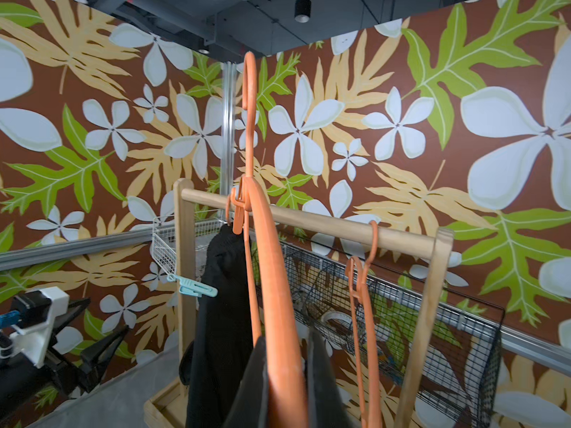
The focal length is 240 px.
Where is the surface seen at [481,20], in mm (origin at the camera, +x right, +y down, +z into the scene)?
(345, -318, 433)

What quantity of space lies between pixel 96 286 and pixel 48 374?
0.41 metres

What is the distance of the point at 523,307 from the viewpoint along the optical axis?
1.476 ft

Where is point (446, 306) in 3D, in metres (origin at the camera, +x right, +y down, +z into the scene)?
(0.332, 0.179, 0.507)

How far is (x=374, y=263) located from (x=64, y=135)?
31.34 inches

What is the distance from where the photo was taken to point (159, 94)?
685 millimetres

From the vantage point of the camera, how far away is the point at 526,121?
41.5 centimetres

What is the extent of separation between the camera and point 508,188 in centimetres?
43.9

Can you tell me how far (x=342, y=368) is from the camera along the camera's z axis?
2.346ft

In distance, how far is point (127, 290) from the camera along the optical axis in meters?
0.73

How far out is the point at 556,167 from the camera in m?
0.40

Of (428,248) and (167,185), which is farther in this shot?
(167,185)

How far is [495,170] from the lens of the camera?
1.469ft

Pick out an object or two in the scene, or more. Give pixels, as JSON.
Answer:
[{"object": "empty orange hanger", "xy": [270, 259]}]

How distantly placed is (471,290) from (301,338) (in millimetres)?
506

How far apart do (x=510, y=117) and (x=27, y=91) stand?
36.71 inches

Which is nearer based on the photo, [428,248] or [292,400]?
[292,400]

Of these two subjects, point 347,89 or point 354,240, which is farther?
point 347,89
